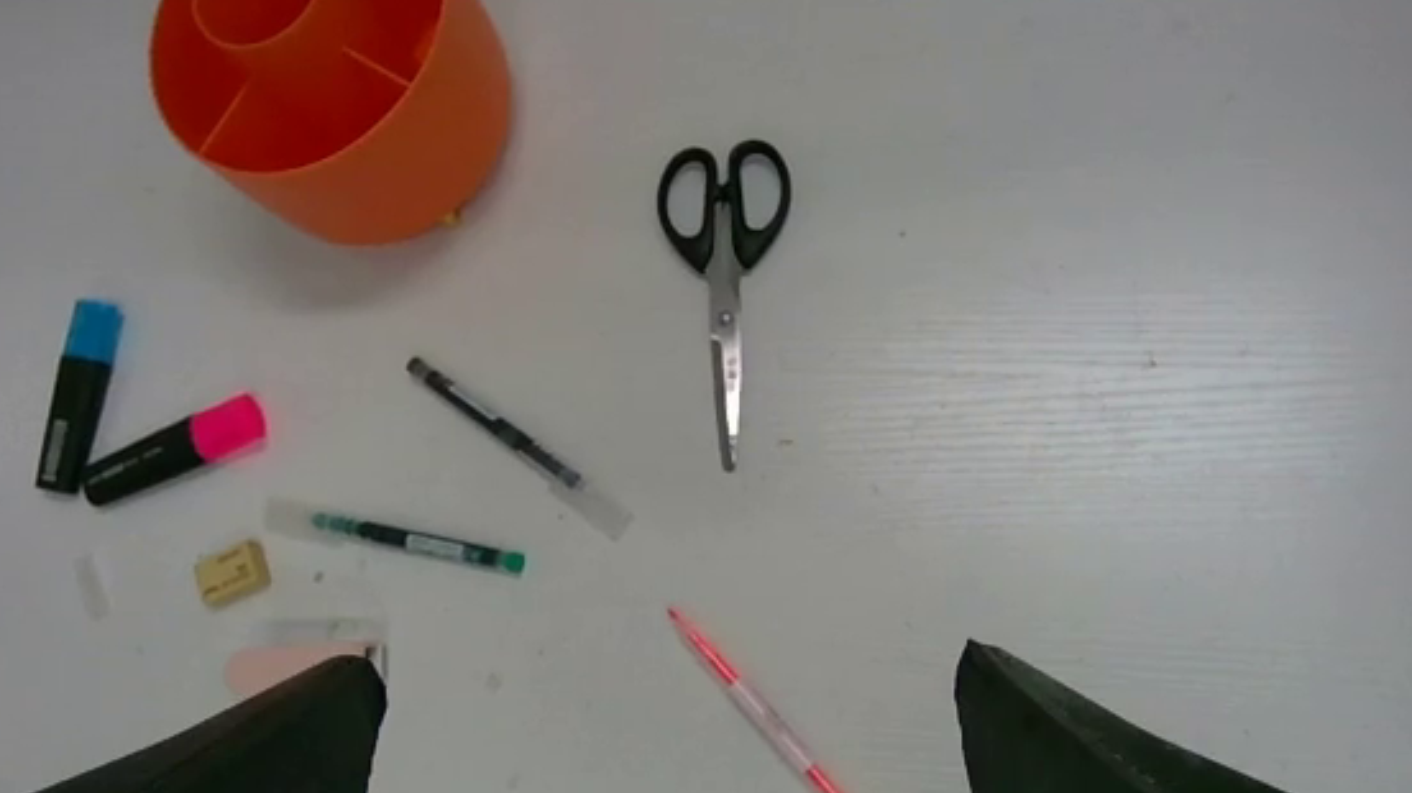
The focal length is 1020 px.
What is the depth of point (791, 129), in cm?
48.4
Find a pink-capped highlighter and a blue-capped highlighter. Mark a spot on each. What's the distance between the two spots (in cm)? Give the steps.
Pink-capped highlighter: pixel (216, 433), depth ≈ 50.4 cm
Blue-capped highlighter: pixel (95, 323), depth ≈ 53.6 cm
Difference across the image ≈ 10.2 cm
Depth difference = 53.6 - 50.4 = 3.2 cm
Distance = √(difference across the image² + depth difference²) = √(10.2² + 3.2²) = 10.7 cm
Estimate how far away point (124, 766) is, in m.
0.100
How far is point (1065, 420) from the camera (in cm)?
43.4
